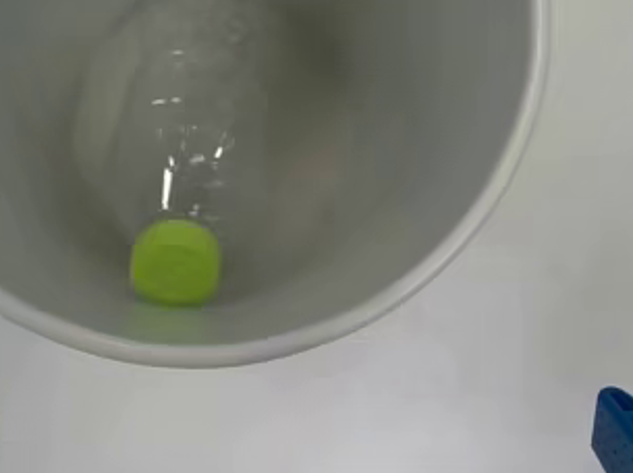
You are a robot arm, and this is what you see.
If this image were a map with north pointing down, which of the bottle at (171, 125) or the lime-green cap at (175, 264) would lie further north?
the lime-green cap
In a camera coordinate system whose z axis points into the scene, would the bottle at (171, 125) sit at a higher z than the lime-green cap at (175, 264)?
yes
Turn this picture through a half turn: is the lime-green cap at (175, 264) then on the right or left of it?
right
